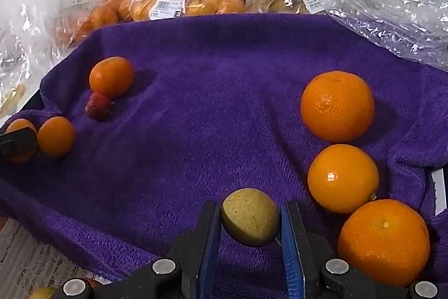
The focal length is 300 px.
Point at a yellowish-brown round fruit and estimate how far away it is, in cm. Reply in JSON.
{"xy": [248, 212], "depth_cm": 11.2}
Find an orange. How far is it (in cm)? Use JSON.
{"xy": [384, 238], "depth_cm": 10.1}
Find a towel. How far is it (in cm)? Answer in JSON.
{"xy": [208, 121], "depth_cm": 20.4}
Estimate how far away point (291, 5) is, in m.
0.254
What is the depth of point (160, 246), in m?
0.144
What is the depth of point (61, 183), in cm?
18.6
